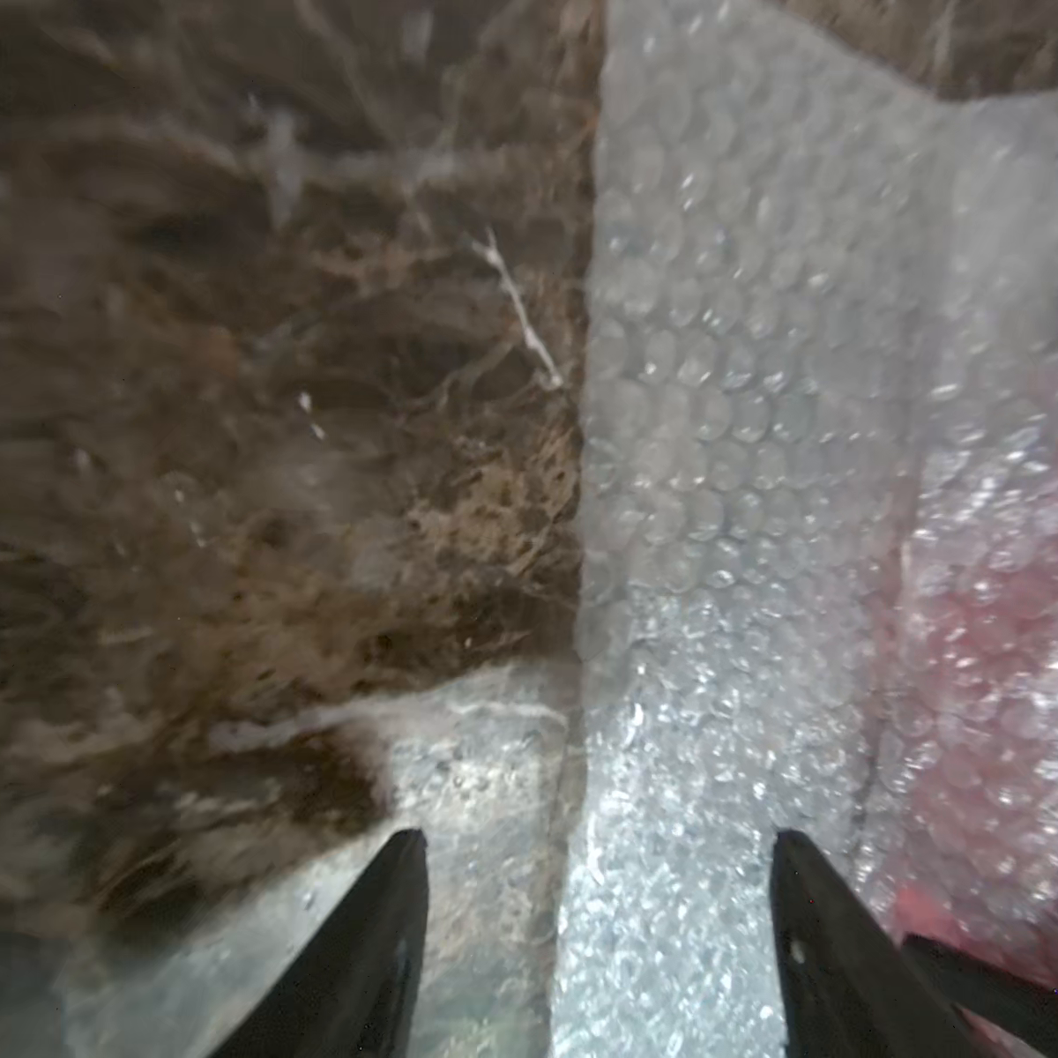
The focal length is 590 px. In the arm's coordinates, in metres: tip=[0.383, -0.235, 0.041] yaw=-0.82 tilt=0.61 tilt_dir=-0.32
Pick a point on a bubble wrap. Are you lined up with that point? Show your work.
Bubble wrap: pixel (842, 578)
Spot straight below the gripper: (528, 779)
Offset right in the picture ≈ 0.090 m
Offset up in the picture ≈ 0.026 m
Picture right, in the arm's axes = (cos(yaw), sin(yaw)) = (cos(-0.82), sin(-0.82)) = (0.682, -0.731)
Picture up, in the arm's axes = (-sin(yaw), cos(yaw)) = (0.731, 0.682)
Move = offset right × picture right + offset up × picture up = 0.090 × (0.682, -0.731) + 0.026 × (0.731, 0.682) = (0.080, -0.048) m
Target = tip + move = (0.383, -0.235) + (0.080, -0.048) = (0.463, -0.283) m
Length of the move = √(0.080² + (-0.048)²) = 0.093 m
Lined up (within 0.02 m)? 0.093 ≥ 0.02, so no
